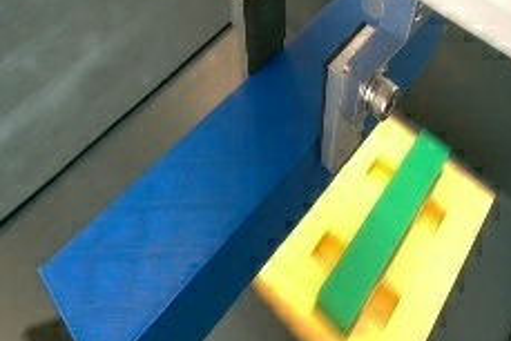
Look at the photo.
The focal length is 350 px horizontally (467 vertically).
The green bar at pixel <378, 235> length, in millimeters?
The estimate for the length of the green bar at pixel <378, 235> is 202 mm.

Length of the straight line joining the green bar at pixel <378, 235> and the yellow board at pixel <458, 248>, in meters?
The Euclidean distance from the green bar at pixel <378, 235> to the yellow board at pixel <458, 248> measures 0.097 m.

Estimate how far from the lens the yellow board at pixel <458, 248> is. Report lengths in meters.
Relative to the camera, the yellow board at pixel <458, 248> sits at a depth of 0.374 m.

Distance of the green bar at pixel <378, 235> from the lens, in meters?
Relative to the camera, the green bar at pixel <378, 235> sits at a depth of 0.353 m.

